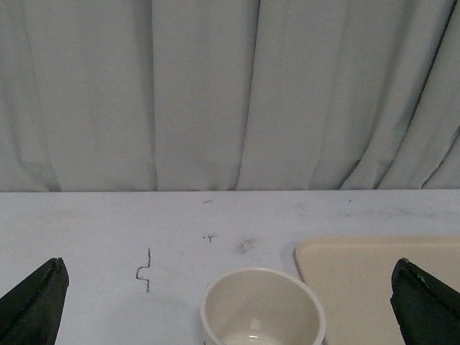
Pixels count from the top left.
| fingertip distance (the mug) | 29.1 cm. |
